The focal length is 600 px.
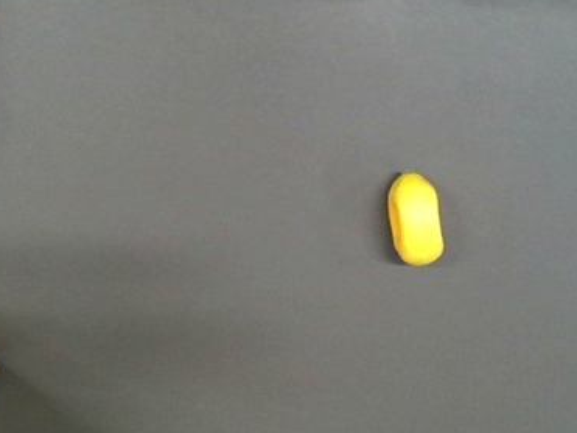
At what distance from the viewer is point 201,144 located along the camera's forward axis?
563mm

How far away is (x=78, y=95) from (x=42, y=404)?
0.325 meters

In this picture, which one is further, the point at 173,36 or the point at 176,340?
the point at 176,340

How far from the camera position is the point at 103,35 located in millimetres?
542

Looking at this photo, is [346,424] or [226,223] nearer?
[226,223]

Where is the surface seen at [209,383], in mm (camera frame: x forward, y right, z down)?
(613, -83, 175)

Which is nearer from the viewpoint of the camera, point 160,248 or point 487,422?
point 160,248

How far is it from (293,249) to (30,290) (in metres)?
0.268

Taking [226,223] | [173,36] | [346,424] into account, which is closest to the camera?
[173,36]

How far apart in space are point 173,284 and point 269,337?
0.111 m

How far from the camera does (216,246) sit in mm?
584

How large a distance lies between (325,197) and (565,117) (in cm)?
22.9

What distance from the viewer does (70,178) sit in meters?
0.567

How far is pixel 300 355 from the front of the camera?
60.9 cm

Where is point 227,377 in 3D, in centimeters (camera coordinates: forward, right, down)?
(61.2, -6.3, 16.8)

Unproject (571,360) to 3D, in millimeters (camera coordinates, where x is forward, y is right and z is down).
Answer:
(614, 290, 148)

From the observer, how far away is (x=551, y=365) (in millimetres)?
615

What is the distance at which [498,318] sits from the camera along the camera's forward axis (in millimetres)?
603

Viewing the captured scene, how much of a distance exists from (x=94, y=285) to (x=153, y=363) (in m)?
0.101

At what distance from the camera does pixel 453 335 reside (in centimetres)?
60.7

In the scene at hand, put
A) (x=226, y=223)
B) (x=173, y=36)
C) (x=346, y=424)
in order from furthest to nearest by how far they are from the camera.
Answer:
1. (x=346, y=424)
2. (x=226, y=223)
3. (x=173, y=36)

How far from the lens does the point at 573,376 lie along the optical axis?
2.027 ft

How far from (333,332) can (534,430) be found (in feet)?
0.800
